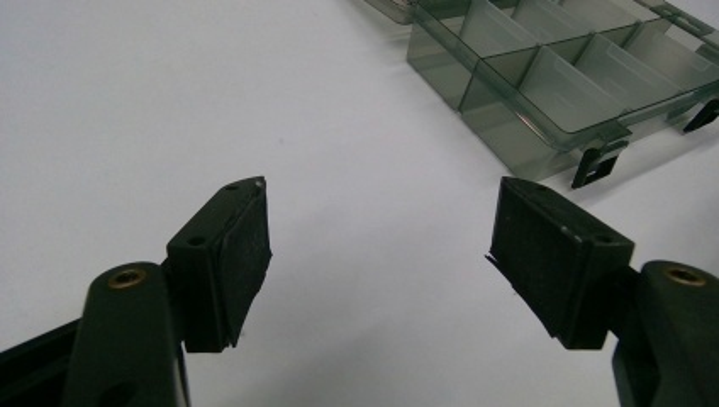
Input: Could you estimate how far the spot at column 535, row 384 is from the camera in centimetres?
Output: 14.3 cm
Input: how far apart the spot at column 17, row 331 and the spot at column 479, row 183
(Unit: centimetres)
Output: 20.9 cm
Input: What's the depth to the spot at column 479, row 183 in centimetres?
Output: 20.2 cm
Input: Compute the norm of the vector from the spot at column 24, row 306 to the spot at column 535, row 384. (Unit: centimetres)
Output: 19.7 cm
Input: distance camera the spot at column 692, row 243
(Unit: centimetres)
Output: 19.6 cm
